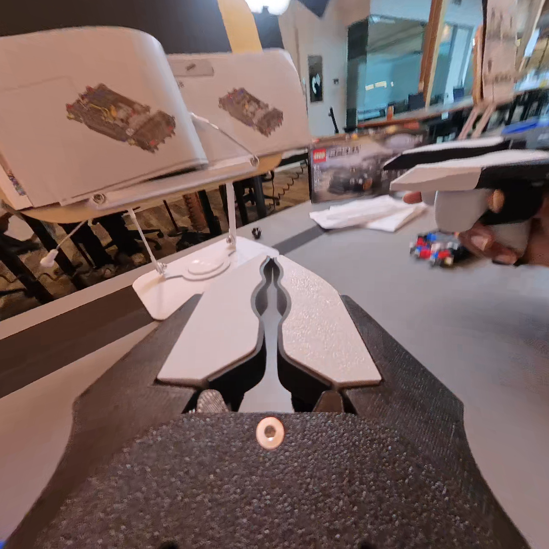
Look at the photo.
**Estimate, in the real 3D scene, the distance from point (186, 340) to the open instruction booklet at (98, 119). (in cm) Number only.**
26.7

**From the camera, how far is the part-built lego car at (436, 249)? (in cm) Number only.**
31.8

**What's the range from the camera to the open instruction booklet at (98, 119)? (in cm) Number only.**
22.2

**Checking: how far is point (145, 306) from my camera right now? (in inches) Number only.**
13.3

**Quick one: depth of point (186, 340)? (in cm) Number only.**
7.4

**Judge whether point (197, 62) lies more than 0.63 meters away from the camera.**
No.

